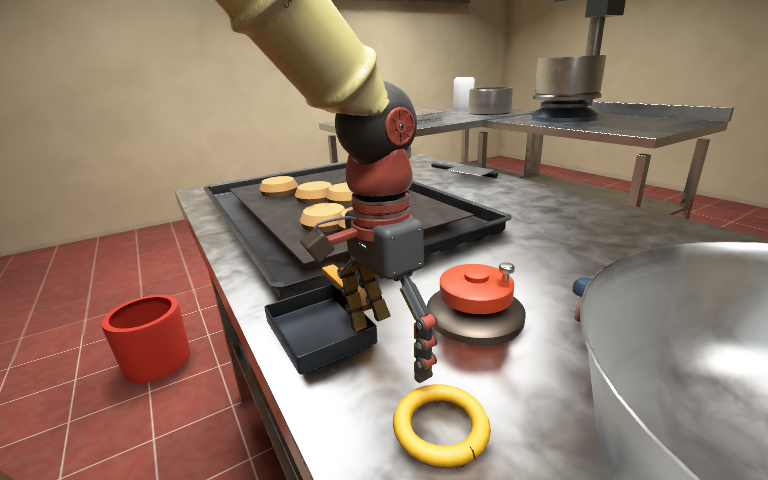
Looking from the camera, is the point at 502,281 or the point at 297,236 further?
the point at 297,236

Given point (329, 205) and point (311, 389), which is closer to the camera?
point (311, 389)

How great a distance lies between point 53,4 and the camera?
3.028 metres

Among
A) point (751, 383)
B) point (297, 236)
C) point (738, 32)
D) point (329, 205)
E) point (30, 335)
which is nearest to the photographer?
point (751, 383)

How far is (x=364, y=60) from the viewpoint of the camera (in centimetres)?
34.1

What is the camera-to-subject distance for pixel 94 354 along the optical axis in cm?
207.4

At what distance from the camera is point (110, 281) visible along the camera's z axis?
9.267ft

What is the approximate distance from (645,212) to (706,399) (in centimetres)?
67.4

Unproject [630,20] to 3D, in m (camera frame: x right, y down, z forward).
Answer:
(2.509, -2.234, 4.070)

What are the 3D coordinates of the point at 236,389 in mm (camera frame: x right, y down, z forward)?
(-662, 671, 1794)

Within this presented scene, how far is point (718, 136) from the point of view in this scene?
3.685 m

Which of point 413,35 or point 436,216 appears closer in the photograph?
point 436,216

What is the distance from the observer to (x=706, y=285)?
0.464 m

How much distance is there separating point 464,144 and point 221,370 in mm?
3047

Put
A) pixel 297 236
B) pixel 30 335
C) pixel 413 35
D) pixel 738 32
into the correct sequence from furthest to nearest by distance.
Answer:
pixel 413 35 > pixel 738 32 > pixel 30 335 > pixel 297 236

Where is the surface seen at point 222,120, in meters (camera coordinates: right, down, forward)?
(-1.570, -1.161, 3.886)

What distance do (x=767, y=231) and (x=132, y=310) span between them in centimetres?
434.5

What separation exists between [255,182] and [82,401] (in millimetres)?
1340

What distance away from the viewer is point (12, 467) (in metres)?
1.481

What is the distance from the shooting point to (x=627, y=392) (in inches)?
16.62

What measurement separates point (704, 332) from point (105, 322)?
83.52 inches

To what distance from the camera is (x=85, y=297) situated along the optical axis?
8.631ft

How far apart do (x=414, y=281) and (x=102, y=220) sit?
3909 millimetres
